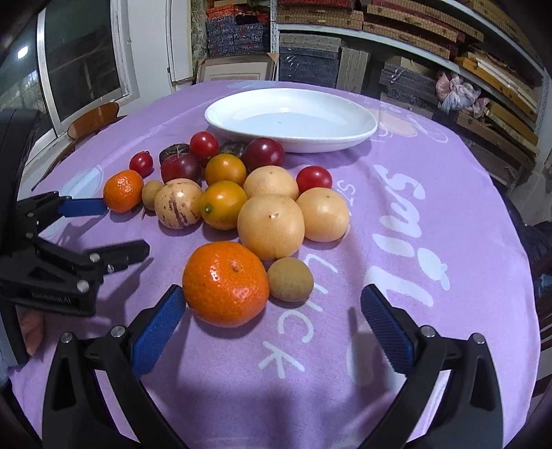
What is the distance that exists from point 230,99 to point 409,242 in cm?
35.2

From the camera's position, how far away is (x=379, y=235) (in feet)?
0.541

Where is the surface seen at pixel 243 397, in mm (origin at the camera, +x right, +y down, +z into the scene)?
(-17, 95, 89)

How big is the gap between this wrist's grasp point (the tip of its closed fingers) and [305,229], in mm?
49

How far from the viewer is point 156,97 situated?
1135 mm

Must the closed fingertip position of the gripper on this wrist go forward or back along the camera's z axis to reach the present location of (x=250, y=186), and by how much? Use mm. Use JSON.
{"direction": "forward", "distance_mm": 40}

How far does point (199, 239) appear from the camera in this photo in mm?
163

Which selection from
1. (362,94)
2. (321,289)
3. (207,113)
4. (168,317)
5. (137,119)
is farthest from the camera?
(362,94)

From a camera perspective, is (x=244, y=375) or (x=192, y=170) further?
(x=192, y=170)

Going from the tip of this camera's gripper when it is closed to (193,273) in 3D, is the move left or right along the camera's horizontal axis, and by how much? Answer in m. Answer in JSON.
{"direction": "left", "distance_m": 0.041}

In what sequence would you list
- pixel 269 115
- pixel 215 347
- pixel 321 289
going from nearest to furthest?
pixel 215 347 → pixel 321 289 → pixel 269 115

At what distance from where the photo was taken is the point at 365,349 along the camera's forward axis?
107 millimetres

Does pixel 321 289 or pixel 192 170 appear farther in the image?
pixel 192 170

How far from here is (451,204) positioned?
0.648ft

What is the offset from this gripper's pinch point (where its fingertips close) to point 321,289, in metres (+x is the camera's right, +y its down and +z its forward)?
(0.032, 0.005, 0.006)

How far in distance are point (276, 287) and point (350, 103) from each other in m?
0.353

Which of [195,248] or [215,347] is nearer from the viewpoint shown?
[215,347]

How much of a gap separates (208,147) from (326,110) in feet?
0.842

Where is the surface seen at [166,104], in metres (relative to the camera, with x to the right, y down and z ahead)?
(-0.294, -0.342, 0.463)

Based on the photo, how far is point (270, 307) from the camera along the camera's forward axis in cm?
12.8

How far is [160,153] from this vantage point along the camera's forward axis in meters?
0.224

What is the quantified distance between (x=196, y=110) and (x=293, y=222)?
0.400m

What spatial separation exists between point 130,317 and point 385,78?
1.426 m

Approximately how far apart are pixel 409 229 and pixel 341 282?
0.093 meters

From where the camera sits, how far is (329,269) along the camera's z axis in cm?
14.6

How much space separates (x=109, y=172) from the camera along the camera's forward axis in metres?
0.241

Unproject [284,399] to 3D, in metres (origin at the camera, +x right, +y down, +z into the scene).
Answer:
(0.006, 0.096, 0.089)
